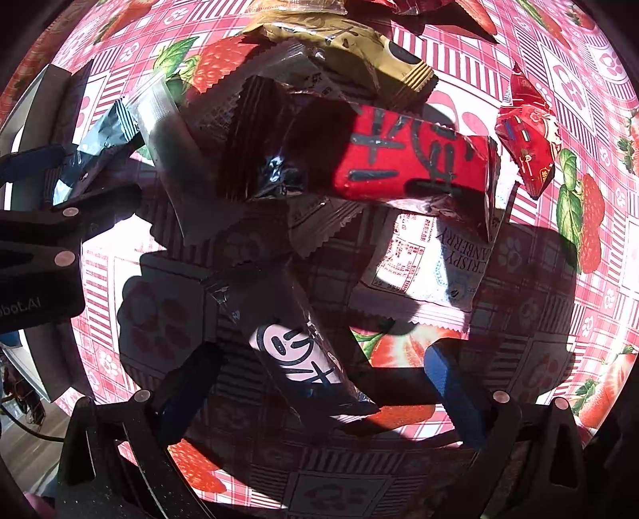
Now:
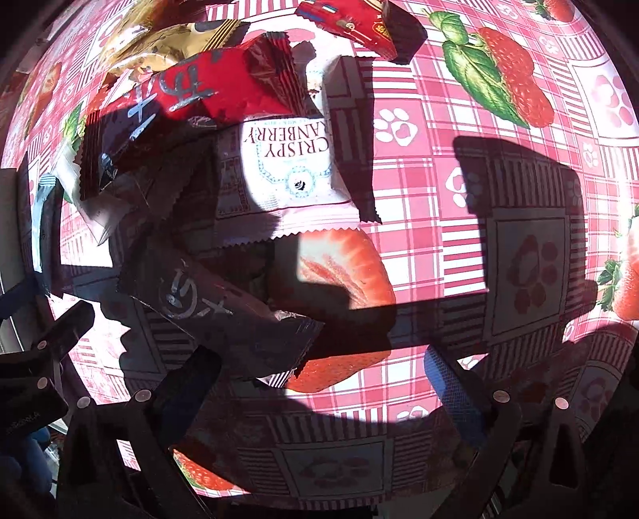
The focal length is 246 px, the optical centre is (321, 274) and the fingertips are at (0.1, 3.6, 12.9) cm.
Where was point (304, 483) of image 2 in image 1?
[301, 502]
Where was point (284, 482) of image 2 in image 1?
[281, 498]
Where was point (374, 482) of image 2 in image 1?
[359, 509]
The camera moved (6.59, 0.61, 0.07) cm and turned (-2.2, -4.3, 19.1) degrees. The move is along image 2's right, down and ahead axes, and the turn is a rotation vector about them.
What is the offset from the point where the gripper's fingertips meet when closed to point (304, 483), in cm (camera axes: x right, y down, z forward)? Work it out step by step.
Match in image 1: (301, 502)
Lens distortion: too large to triangulate
Depth ≈ 14.9 cm
Right of the camera ≈ -1.4 cm
Down from the camera ≈ 17.4 cm
From the fingertips = (right, down, depth) - fingertips = (-1.4, 17.4, 14.9) - (0.1, 3.6, 12.9) = (-1.5, 13.8, 2.0) cm
If I closed now, would that point be between the fingertips? no
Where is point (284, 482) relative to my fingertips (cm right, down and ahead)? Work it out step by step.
Match in image 1: (281, 498)
Lens distortion: too large to triangulate
Depth ≈ 15.0 cm
Right of the camera ≈ -3.1 cm
Down from the camera ≈ 17.5 cm
From the fingertips = (right, down, depth) - fingertips = (-3.1, 17.5, 15.0) - (0.1, 3.6, 12.9) = (-3.2, 13.9, 2.1) cm
If I closed now, would that point be between the fingertips? no
